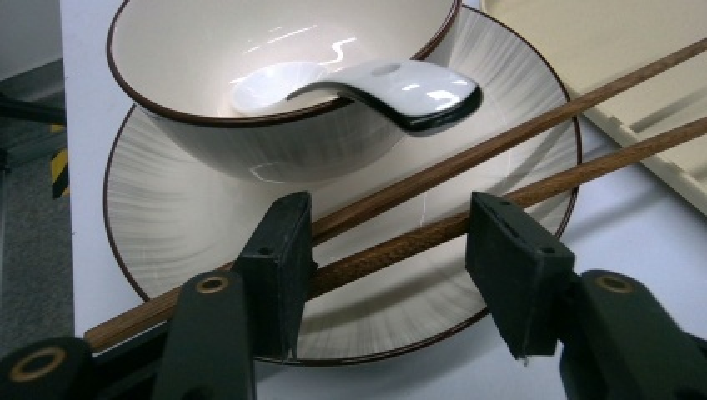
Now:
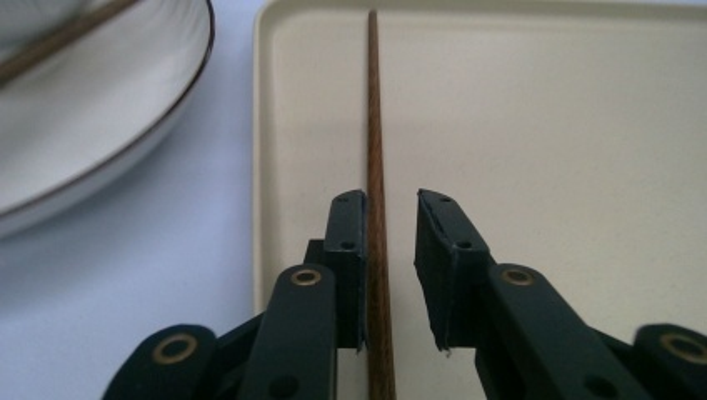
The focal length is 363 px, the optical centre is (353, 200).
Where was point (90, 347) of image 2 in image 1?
hidden
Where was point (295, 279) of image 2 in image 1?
on the gripper
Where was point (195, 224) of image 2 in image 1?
[591, 196]
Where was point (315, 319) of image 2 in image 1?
on the gripper
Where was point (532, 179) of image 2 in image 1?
out of view
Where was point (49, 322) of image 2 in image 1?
hidden
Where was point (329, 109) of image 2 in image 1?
[599, 68]
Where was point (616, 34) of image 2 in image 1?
out of view
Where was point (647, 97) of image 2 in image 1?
out of view
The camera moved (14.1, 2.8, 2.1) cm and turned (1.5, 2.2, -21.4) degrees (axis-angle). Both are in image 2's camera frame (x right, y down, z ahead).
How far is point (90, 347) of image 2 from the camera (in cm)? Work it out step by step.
Match in image 1: hidden, so can't triangulate
Estimated depth ≈ 10.4 cm
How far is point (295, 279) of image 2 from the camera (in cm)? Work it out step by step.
Match in image 1: it moves with the camera, so can't triangulate
Estimated depth ≈ 6.9 cm
